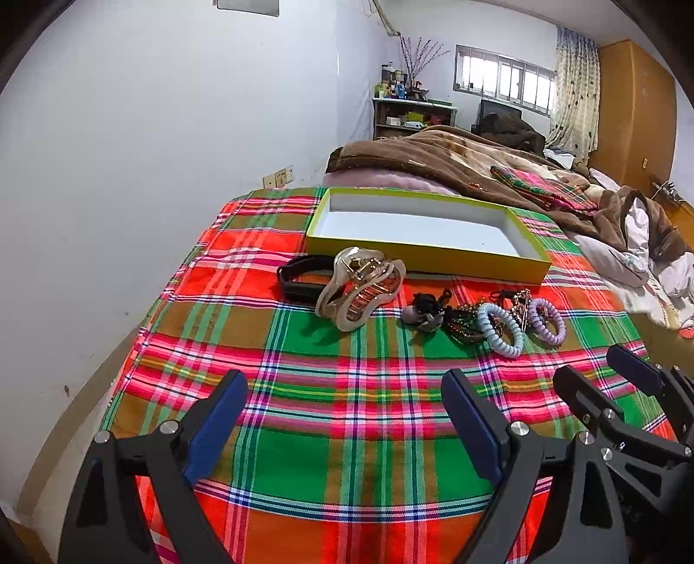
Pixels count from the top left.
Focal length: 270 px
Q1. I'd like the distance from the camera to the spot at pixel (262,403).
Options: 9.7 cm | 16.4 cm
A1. 16.4 cm

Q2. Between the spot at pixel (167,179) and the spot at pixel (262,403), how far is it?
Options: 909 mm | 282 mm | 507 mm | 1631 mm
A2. 909 mm

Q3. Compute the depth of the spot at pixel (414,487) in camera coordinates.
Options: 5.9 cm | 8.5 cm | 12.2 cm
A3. 12.2 cm

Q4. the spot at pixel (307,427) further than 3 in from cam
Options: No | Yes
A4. Yes

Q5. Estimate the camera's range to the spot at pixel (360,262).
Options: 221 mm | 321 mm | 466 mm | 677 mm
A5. 221 mm

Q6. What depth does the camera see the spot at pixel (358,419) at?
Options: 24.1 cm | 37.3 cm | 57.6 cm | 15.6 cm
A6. 15.6 cm

